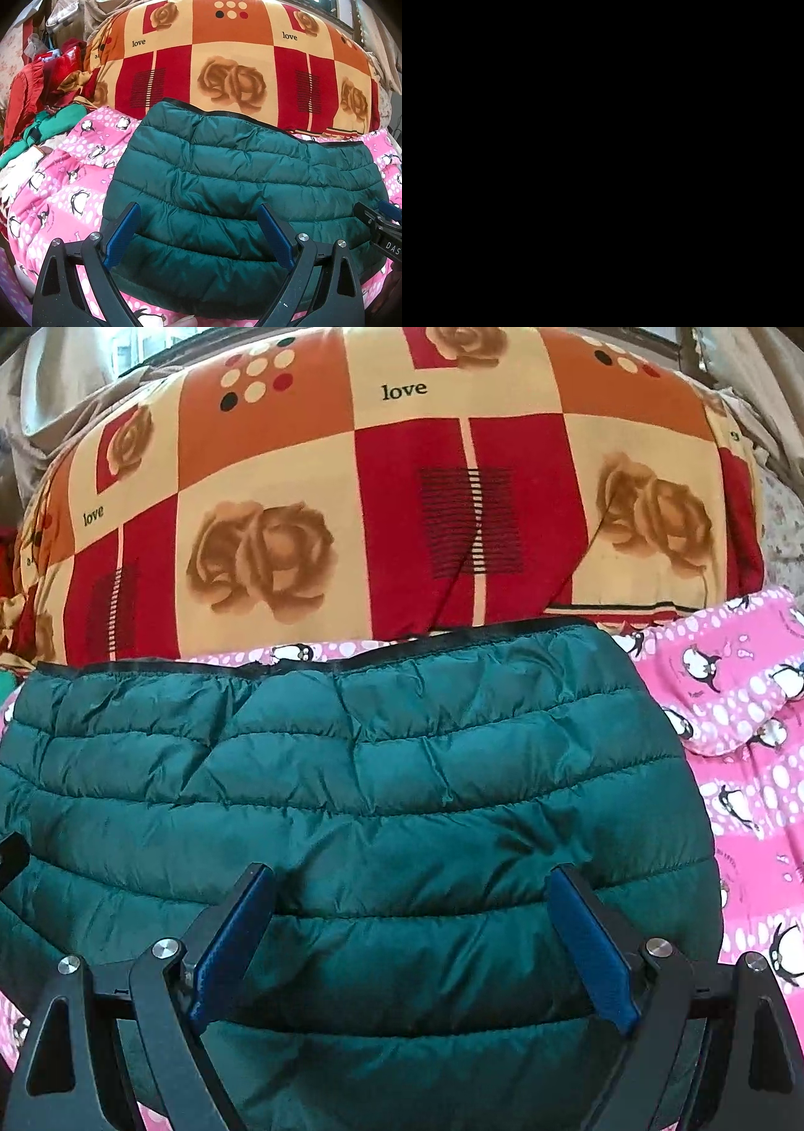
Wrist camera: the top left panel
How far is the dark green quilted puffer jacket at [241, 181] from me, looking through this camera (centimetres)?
15.5 centimetres or so.
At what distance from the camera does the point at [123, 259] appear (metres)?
The camera is 0.103 metres from the point at [123, 259].
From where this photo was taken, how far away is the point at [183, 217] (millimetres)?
Around 133 millimetres.
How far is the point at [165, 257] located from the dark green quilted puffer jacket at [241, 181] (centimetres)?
It's about 10.3 centimetres.
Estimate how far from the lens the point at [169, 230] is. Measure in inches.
Somewhere near 4.8 inches.
